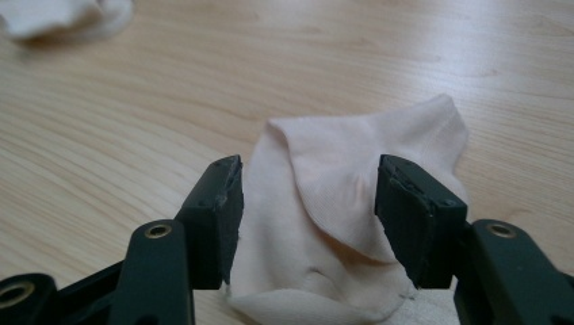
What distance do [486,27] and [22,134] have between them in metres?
0.307

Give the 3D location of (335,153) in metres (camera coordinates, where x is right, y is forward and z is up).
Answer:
(0.023, 0.140, 0.004)

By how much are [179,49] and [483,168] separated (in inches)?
7.88

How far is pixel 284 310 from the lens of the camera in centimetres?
10.6

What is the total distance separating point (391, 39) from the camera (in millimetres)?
204

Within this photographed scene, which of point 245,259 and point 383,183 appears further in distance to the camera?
point 245,259

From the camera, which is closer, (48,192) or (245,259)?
(245,259)

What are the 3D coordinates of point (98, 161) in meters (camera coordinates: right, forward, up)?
(-0.099, 0.153, 0.000)

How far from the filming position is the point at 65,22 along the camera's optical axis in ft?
0.653

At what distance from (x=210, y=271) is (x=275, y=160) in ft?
0.259

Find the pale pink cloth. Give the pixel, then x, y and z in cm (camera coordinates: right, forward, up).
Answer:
(339, 224), at (1.9, 10.8, -2.3)

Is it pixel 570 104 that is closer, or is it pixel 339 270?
pixel 339 270

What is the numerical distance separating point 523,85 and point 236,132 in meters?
0.171

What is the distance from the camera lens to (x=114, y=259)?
12.4cm

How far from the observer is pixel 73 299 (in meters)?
0.060

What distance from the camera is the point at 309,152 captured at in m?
0.141

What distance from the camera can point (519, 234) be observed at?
0.063m

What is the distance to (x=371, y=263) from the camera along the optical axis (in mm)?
119
